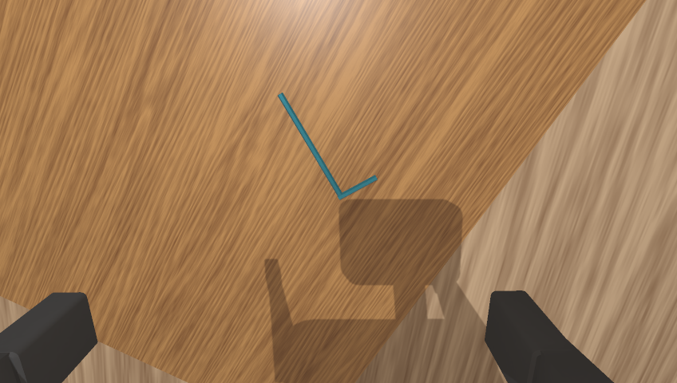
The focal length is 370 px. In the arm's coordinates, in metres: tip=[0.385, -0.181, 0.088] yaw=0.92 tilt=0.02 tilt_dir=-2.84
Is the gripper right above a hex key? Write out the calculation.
Hex key: pixel (318, 155)
Where the gripper would land: (325, 161)
Error right in the picture ~ -0.004 m
Error up in the picture ~ 0.003 m
Picture right, in the arm's axes = (cos(yaw), sin(yaw)) = (cos(0.92), sin(0.92)) = (0.606, 0.796)
Picture up, in the arm's axes = (-sin(yaw), cos(yaw)) = (-0.796, 0.606)
Move = error right * picture right + error up * picture up = -0.004 * (0.606, 0.796) + 0.003 * (-0.796, 0.606) = (-0.005, -0.001) m
Target = tip + move = (0.385, -0.181) + (-0.005, -0.001) = (0.380, -0.182) m
Length of the move = sqrt((-0.005)**2 + (-0.001)**2) = 0.005 m
Lined up (within 0.02 m)? 0.005 < 0.02, so yes
